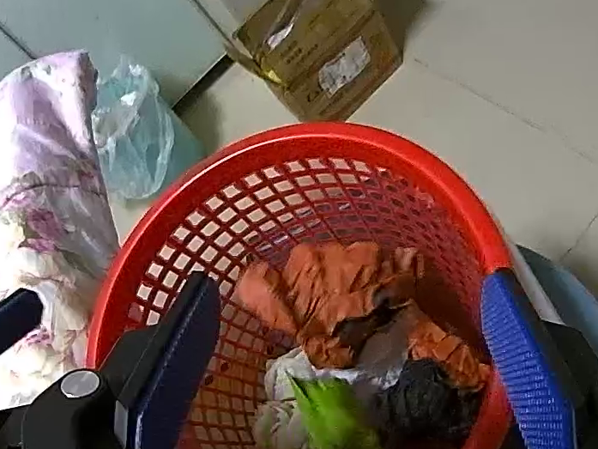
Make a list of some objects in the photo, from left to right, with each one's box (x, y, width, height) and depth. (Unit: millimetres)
1. clear plastic bag: [92, 56, 84, 143], 1049 mm
2. orange cloth: [233, 242, 257, 148], 277 mm

